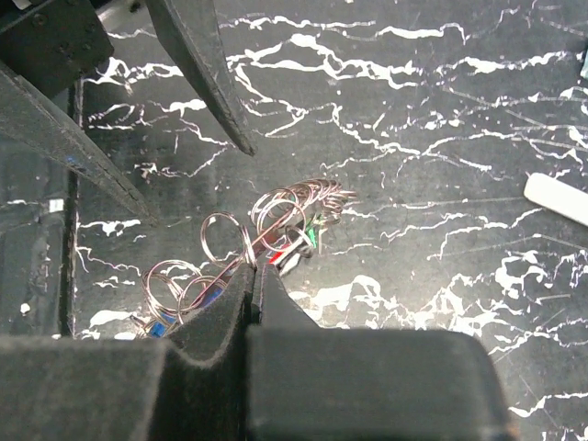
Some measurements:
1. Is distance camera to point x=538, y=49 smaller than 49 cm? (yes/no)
Yes.
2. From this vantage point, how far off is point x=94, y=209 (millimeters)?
That's 283 mm.
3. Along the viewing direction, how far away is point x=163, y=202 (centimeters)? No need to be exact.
29 cm or so.
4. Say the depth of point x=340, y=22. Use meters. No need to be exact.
Roughly 0.36 m.
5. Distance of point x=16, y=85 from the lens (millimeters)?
It's roughly 120 mm from the lens.
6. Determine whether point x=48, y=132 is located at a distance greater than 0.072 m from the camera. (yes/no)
Yes.
